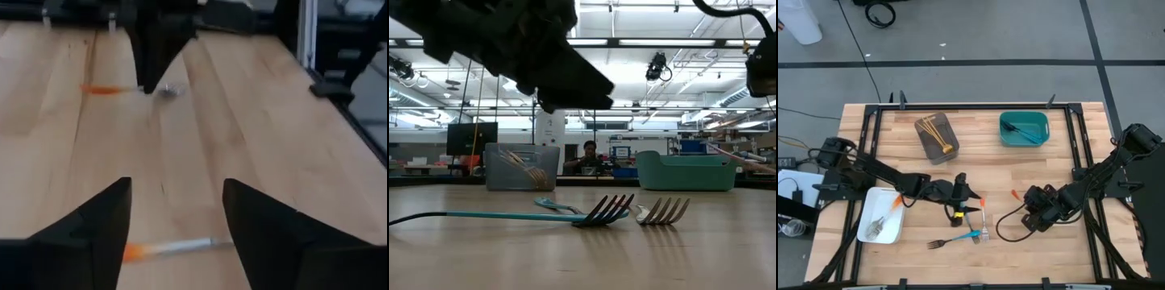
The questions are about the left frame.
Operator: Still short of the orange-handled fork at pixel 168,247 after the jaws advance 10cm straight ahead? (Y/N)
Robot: N
